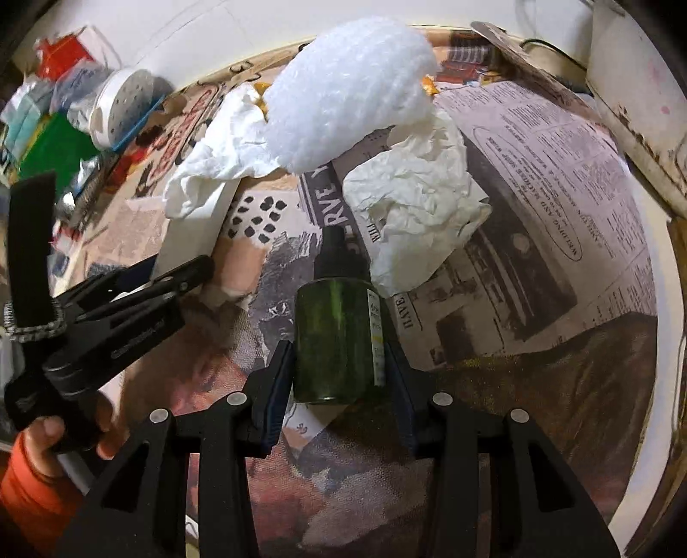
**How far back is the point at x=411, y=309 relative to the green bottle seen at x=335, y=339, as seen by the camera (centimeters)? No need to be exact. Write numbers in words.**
Three centimetres

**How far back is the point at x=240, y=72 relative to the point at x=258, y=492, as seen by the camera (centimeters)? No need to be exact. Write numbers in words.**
Twenty-two centimetres

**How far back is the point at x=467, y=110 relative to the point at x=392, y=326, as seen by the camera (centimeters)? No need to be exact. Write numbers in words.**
Five centimetres

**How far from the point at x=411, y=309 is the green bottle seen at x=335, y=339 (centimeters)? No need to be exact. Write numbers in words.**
Five centimetres

